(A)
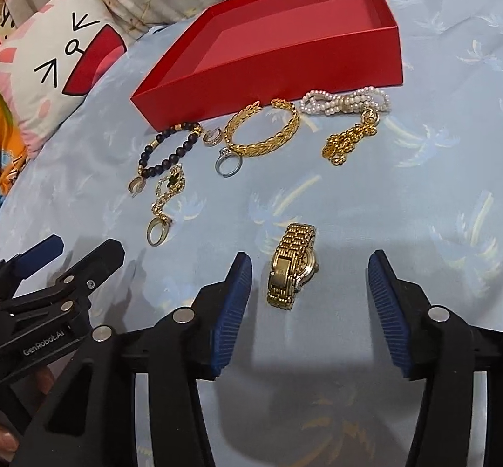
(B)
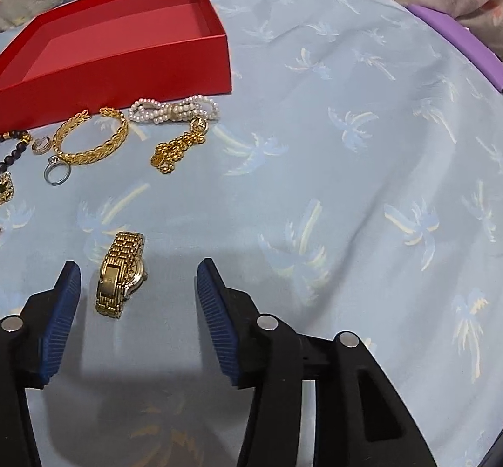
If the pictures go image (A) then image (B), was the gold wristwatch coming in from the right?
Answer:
yes
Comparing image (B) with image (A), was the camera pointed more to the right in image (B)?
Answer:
yes
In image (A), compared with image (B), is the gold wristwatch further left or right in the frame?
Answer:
right
